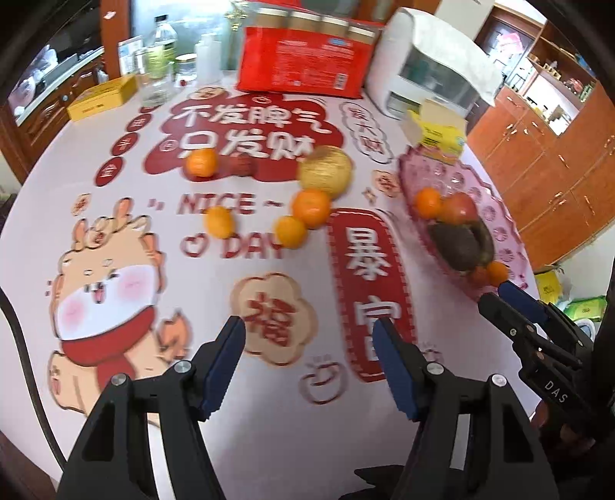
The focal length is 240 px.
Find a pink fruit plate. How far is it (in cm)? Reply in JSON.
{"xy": [419, 170], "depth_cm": 31.3}
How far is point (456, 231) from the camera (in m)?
0.265
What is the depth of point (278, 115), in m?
0.369
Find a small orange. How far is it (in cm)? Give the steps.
Location: (310, 207)
Endpoints: (296, 194), (327, 218)
Apparent size = √((327 − 296)² + (218 − 194)²) = 39 px
Real size ≈ 4.2 cm
Distance from the camera = focal length × real size ÷ apparent size = 240 × 4.2 ÷ 39 = 25.8 cm
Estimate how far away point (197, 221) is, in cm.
24.7
